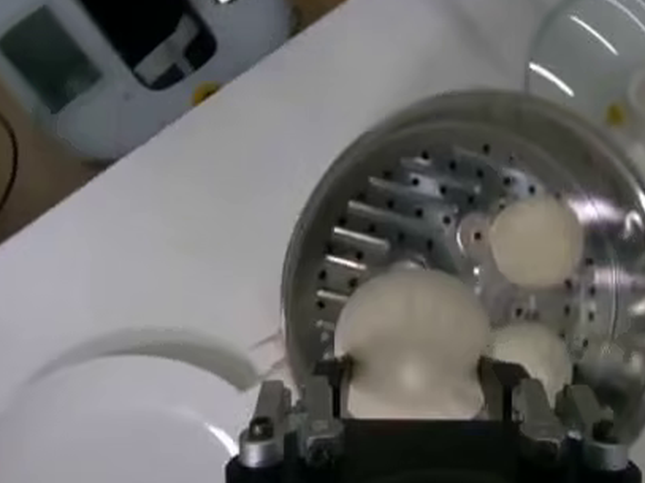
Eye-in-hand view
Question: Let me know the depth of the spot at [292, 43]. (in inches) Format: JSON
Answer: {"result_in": 22.7}

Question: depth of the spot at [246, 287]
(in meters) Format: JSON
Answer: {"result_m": 0.557}

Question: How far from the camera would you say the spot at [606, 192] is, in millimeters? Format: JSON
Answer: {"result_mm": 397}

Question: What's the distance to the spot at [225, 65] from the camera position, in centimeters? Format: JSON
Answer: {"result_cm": 107.7}

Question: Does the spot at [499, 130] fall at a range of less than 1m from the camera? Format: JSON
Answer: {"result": true}

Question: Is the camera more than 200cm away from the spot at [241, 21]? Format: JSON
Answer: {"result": false}

